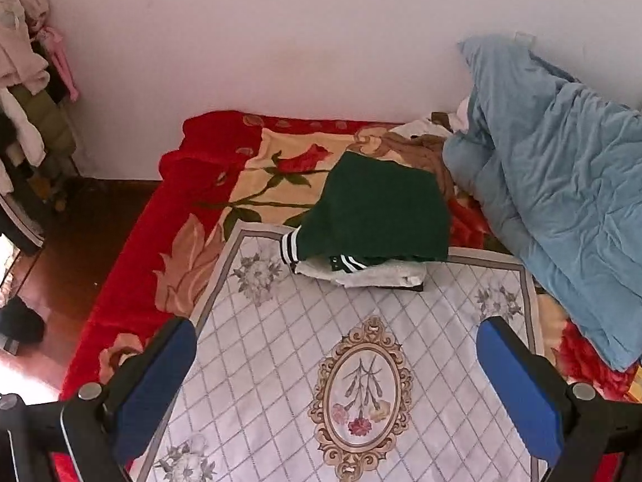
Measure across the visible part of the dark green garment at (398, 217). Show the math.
Physical span ≈ 29.7 cm
Opposite edges: (314, 206), (449, 225)
Span in pixels = √((449 - 314)² + (225 - 206)²) = 136 px
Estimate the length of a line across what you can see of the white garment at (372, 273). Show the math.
Physical span ≈ 29.1 cm
Opposite edges: (294, 271), (425, 275)
Span in pixels = √((425 - 294)² + (275 - 271)²) = 131 px
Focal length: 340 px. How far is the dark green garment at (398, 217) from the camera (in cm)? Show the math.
Depth = focal length · physical span / span in pixels = 340 · 29.7 / 136 = 74.2 cm
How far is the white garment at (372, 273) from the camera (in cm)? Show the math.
Depth = focal length · physical span / span in pixels = 340 · 29.1 / 131 = 75.5 cm
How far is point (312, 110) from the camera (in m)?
1.297
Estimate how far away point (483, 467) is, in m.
0.464
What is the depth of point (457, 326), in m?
0.694
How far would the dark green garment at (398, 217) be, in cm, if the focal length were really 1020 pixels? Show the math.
Depth = focal length · physical span / span in pixels = 1020 · 29.7 / 136 = 222.8 cm
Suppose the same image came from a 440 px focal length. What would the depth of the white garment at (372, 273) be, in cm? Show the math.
Depth = focal length · physical span / span in pixels = 440 · 29.1 / 131 = 97.7 cm
